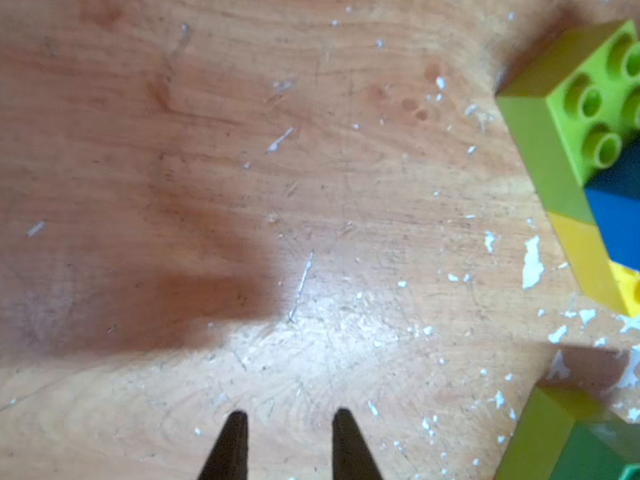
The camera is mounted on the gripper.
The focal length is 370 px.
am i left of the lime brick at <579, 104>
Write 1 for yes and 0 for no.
1
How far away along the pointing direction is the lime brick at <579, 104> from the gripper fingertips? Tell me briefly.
0.040 meters from the fingertips.
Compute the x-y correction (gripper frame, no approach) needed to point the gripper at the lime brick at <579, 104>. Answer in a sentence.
Move 0.078 meters right and 0.070 meters up.
